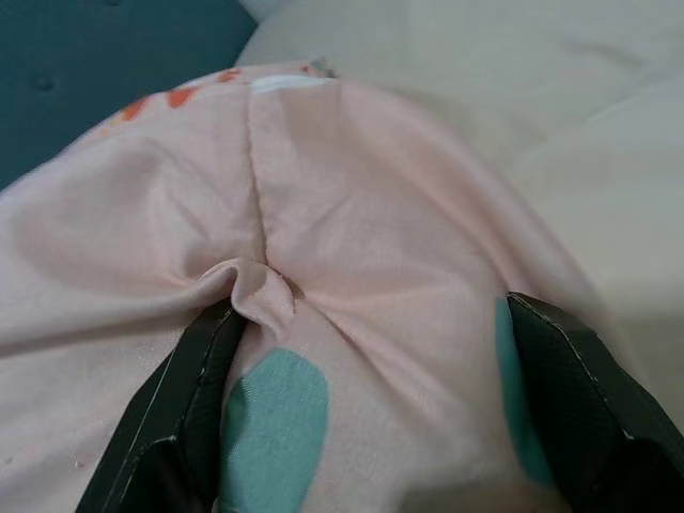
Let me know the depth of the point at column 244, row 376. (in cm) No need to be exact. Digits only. 8
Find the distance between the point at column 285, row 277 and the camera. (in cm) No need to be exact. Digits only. 10
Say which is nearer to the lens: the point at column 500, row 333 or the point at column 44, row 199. point at column 500, row 333
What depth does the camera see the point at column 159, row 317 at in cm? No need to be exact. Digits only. 10
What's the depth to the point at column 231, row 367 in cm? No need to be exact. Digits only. 9
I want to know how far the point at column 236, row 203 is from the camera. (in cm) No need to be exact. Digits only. 11
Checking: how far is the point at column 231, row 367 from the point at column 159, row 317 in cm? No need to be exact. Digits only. 2
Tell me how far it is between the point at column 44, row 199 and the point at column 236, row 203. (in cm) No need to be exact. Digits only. 6
